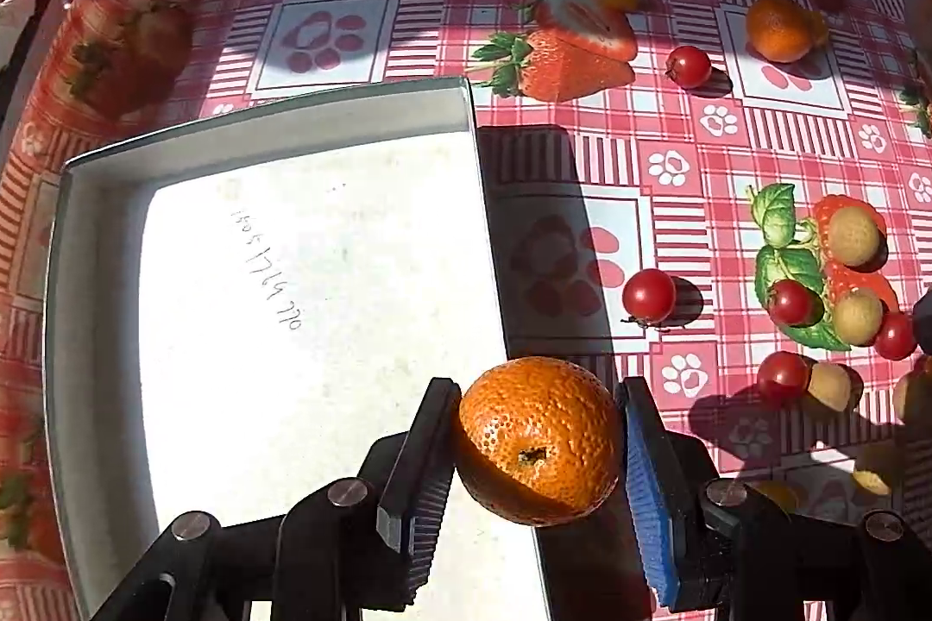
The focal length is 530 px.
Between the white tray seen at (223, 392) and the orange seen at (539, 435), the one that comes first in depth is the orange.
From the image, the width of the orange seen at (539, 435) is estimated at 3.3 cm.
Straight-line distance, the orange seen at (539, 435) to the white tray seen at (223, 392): 16.6 cm.
